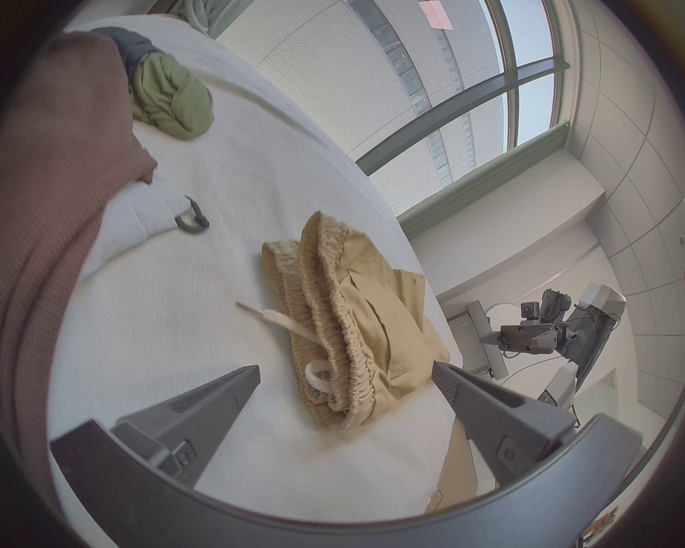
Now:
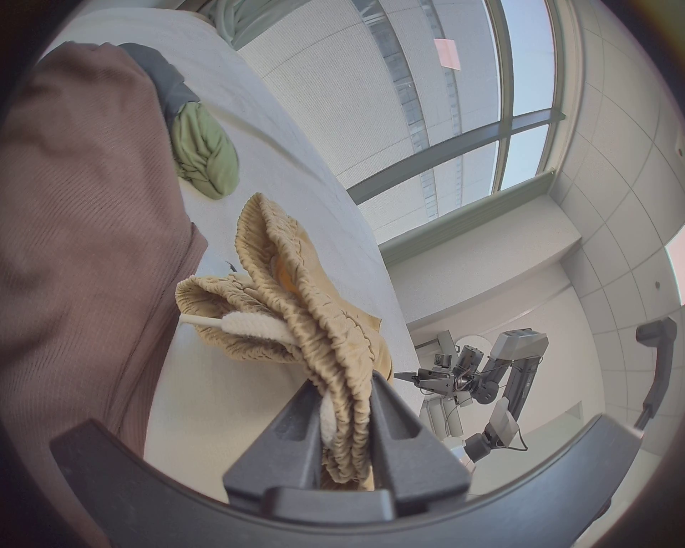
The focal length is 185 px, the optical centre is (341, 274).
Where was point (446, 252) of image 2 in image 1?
[466, 218]
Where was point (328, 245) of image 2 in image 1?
[338, 203]
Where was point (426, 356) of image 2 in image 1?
[458, 328]
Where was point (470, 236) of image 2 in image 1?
[489, 199]
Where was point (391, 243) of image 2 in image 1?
[408, 214]
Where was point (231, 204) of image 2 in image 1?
[205, 145]
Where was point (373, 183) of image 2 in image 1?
[380, 152]
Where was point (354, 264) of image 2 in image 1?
[372, 227]
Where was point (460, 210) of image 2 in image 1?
[476, 171]
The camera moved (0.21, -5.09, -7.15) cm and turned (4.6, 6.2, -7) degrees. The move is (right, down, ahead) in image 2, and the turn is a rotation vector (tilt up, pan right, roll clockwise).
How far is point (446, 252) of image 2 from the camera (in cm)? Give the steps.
Same point in image 1: (466, 218)
Lens distortion: too large to triangulate
Depth ≈ 210.3 cm
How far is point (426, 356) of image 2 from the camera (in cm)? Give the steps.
Same point in image 1: (458, 328)
Lens distortion: too large to triangulate
Depth ≈ 238.8 cm
